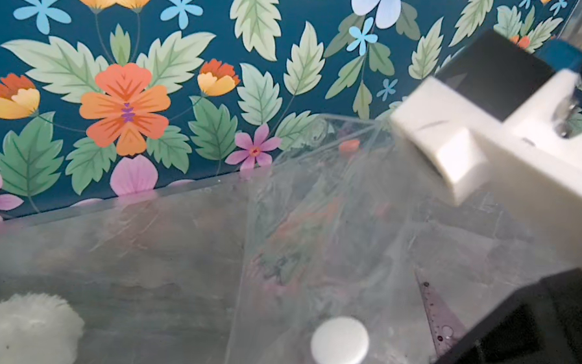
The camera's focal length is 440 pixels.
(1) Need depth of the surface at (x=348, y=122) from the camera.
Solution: 51.6 cm
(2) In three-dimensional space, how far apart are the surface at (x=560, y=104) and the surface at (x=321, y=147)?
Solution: 39.9 cm
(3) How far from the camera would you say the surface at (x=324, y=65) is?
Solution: 44.8 cm
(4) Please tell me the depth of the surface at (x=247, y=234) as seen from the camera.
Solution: 40.6 cm
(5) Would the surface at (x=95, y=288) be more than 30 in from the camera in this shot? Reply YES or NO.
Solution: NO
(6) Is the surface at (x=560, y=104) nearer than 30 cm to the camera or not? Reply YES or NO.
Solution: YES
